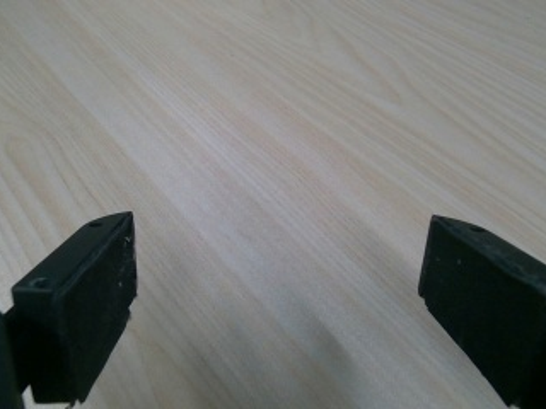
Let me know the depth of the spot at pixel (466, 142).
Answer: 18.9cm
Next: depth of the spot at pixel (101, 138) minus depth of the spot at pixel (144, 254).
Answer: 2.4cm
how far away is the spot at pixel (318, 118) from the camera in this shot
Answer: 18.3cm
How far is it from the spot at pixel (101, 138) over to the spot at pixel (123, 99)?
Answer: 2.6cm
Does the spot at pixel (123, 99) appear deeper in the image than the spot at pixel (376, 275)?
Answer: yes
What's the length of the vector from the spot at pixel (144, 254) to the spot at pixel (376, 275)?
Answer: 8.8cm
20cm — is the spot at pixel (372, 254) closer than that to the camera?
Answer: yes
